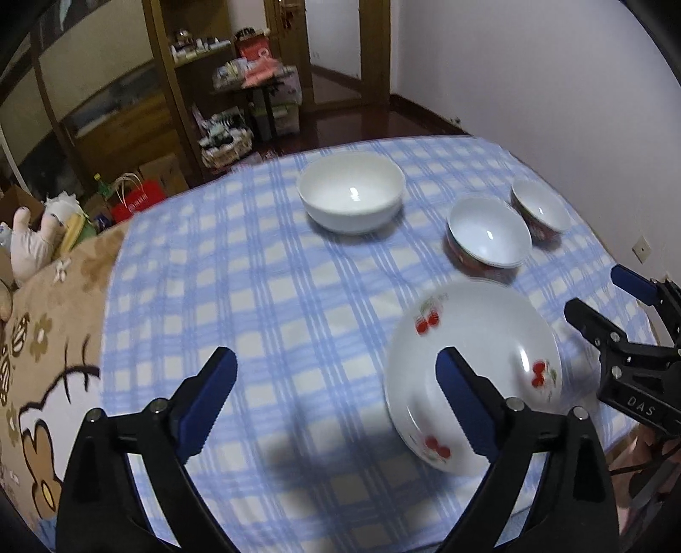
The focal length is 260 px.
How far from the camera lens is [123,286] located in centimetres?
30.8

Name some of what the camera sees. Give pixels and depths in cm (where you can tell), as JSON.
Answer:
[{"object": "brown patterned blanket", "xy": [43, 340]}, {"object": "tablecloth", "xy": [255, 277], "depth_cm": 31.0}, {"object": "smaller red-patterned bowl", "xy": [541, 210], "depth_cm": 32.5}, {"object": "large white bowl", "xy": [350, 197], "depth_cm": 36.7}]

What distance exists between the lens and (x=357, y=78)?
5.753ft

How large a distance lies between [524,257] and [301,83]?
194.9cm

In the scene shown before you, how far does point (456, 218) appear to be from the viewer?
0.292 metres

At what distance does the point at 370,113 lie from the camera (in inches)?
68.53

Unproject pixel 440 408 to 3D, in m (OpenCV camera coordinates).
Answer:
(0.093, 0.119, 0.203)

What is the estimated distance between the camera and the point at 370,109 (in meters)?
1.802

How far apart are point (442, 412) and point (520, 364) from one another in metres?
0.101

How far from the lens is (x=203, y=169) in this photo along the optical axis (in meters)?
1.173

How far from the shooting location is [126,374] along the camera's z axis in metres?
0.235

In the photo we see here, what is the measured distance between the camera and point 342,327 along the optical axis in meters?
0.266

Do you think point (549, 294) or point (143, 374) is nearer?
point (143, 374)

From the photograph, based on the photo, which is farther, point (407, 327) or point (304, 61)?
point (304, 61)

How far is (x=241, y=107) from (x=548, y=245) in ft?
5.295

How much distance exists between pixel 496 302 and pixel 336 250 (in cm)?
19.7

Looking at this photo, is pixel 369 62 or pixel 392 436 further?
pixel 369 62

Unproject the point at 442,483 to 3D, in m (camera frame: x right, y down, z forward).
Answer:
(0.095, 0.186, 0.168)
